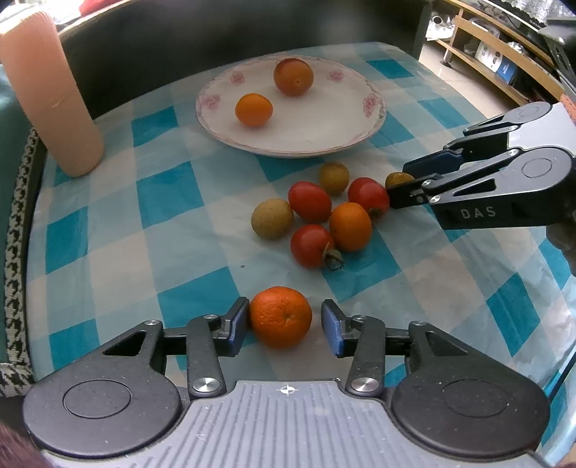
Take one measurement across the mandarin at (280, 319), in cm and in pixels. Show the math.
Actual size ≈ 3.4 cm
Endpoints: (280, 286), (280, 348)
Size in the image = 348 - 286 = 62 px
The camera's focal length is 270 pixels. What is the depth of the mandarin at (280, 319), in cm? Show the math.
Distance = focal length · actual size / size in the image = 270 · 3.4 / 62 = 14.8 cm
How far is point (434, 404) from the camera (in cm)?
4.6
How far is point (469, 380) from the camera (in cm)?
5.1
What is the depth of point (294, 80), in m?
0.241
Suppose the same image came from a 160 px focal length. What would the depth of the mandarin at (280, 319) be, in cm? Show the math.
Distance = focal length · actual size / size in the image = 160 · 3.4 / 62 = 8.8 cm
